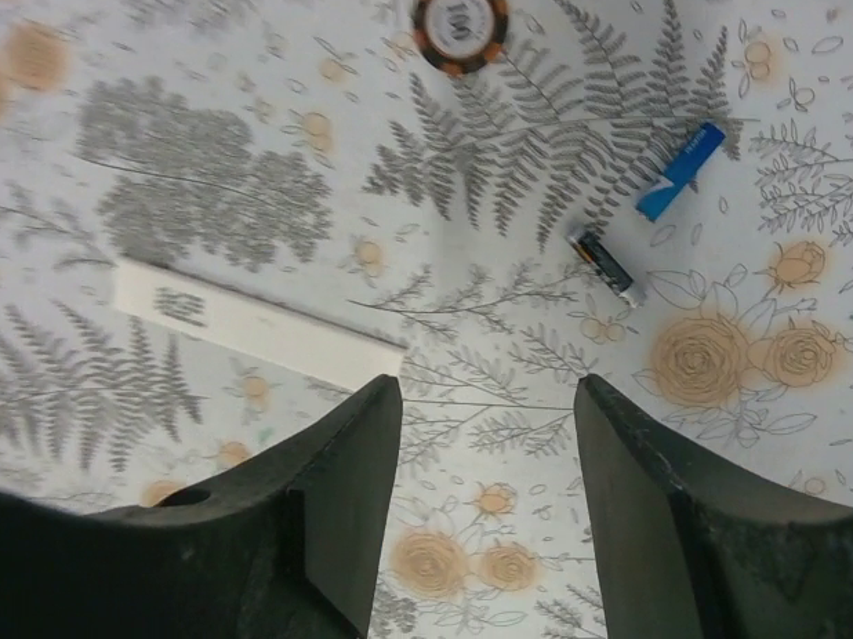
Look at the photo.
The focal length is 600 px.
remaining fingertip advance to the round chip at (458, 18): 16 cm
the round chip at (458, 18) left/right of gripper: left
